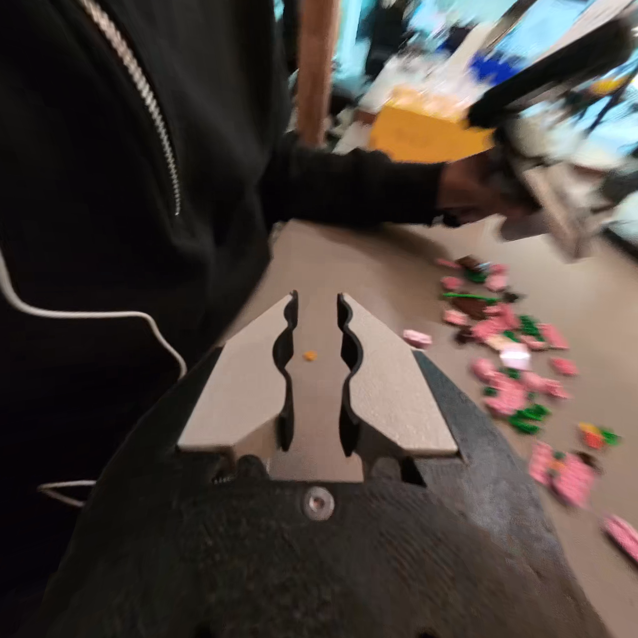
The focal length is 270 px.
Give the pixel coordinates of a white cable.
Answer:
[103,314]

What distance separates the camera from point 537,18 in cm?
361.4

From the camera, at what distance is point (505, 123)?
257mm

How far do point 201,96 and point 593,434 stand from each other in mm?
360

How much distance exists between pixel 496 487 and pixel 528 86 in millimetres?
345

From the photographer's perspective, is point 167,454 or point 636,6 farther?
point 636,6

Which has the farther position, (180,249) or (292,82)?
(292,82)

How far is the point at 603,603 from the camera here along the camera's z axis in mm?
151

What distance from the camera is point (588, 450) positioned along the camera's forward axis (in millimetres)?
209

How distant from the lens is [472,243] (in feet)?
1.29

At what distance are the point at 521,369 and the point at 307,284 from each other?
0.22m

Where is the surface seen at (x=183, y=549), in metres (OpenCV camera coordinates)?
(-0.022, 0.038, 0.044)

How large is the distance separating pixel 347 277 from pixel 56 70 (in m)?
0.25

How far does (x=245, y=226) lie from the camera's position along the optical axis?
0.25 m

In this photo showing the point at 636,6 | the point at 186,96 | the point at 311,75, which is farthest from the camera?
the point at 311,75

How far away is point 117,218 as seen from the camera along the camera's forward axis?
0.375ft

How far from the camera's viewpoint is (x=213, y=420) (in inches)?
2.73

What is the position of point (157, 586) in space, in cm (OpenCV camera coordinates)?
(-2.4, 4.0, 4.0)
